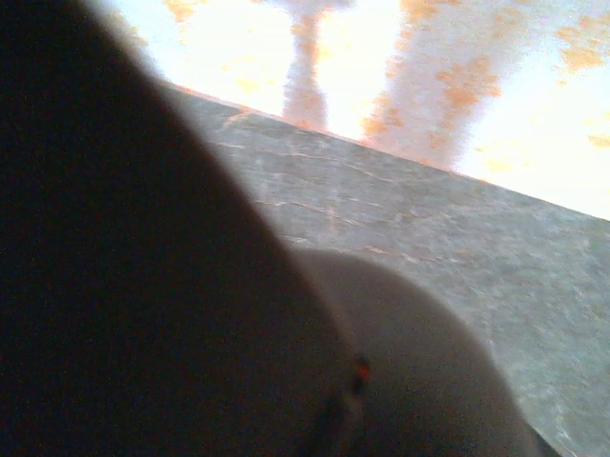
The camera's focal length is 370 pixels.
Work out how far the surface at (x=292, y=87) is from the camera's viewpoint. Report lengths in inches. About 15 in.
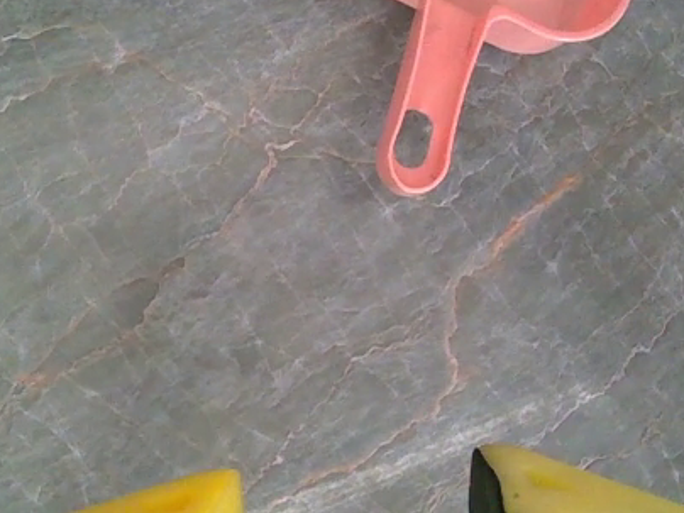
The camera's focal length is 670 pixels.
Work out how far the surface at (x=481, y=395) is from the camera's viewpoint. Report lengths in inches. About 11 in.
